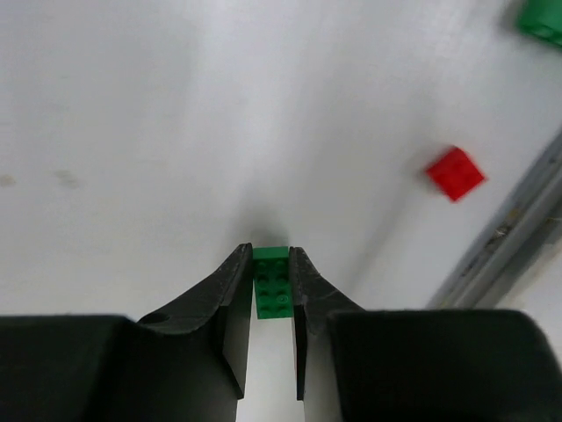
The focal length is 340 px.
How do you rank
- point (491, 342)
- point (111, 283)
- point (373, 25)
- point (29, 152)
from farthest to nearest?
1. point (111, 283)
2. point (29, 152)
3. point (373, 25)
4. point (491, 342)

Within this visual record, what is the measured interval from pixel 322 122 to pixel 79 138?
0.10m

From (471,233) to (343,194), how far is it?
64mm

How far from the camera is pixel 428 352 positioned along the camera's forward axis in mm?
31

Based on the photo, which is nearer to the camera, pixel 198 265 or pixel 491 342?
pixel 491 342

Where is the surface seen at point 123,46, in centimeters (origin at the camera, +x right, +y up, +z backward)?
(-5.8, 6.2, -12.4)

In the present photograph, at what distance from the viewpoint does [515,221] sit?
157 mm

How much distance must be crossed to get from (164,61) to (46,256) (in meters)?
0.11

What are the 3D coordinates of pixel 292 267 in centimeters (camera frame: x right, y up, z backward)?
(0.3, -1.7, -11.4)

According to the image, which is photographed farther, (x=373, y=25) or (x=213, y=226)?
(x=213, y=226)

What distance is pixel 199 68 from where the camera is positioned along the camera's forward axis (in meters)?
0.13

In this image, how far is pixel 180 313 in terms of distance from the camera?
0.08 meters

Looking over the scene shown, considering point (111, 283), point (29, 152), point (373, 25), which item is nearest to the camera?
point (373, 25)

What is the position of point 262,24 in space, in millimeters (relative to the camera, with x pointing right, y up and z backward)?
(-8, 68, -120)

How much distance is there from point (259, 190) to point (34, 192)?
3.93 inches

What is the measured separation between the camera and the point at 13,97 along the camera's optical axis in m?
0.13

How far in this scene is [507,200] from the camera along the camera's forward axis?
0.495ft

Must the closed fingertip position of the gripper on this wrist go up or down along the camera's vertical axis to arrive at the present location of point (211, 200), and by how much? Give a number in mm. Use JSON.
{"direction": "up", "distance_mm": 23}

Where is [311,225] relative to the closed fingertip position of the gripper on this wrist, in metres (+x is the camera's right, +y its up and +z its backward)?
(0.019, 0.012, -0.008)

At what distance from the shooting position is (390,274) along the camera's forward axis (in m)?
0.17

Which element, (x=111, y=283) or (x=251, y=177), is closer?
(x=251, y=177)

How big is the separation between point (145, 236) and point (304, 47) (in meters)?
0.11

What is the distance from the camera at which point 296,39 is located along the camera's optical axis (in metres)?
0.12

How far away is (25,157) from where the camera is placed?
0.14 m

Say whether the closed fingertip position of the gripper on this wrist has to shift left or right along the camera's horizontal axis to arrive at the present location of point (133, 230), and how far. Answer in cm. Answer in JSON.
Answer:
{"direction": "left", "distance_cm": 6.4}

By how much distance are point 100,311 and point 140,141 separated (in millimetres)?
100

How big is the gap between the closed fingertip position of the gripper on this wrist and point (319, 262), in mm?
29
